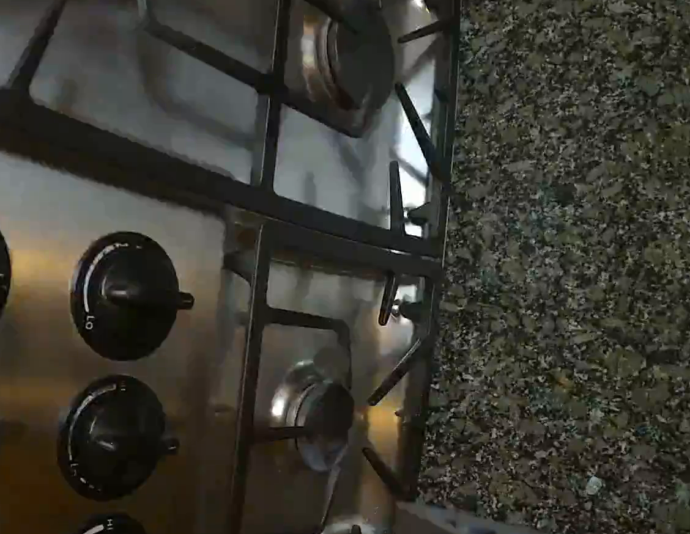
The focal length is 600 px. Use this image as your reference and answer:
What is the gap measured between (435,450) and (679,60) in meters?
0.41

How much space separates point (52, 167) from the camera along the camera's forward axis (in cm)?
26.6

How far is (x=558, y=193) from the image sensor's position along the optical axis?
57.7 cm

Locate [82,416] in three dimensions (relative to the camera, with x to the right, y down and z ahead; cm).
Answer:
(-12.7, 7.2, 27.1)

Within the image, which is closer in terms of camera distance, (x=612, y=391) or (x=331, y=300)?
(x=331, y=300)

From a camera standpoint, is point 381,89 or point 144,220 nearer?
point 144,220

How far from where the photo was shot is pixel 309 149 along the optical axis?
1.385ft

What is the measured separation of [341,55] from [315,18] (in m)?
0.04

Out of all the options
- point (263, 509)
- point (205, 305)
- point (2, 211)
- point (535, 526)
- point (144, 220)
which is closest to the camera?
point (2, 211)

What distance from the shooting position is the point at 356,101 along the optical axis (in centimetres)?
46.9

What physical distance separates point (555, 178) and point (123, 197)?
414 millimetres

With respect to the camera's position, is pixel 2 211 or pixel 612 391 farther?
pixel 612 391

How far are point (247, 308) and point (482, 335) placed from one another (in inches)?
11.61

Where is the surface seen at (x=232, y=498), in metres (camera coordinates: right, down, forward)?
(-0.063, 0.139, 0.342)

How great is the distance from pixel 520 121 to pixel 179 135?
0.38 metres

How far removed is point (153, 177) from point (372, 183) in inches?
8.77

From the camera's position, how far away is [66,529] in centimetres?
26.5

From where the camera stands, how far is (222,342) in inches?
13.99

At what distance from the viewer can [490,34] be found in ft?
2.09

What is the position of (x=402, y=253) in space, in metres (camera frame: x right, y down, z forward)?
(0.047, -0.012, 0.496)

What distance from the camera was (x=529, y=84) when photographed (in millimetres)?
607

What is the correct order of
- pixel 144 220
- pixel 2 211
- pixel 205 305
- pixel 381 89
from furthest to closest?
pixel 381 89 → pixel 205 305 → pixel 144 220 → pixel 2 211

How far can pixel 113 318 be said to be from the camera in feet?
0.93
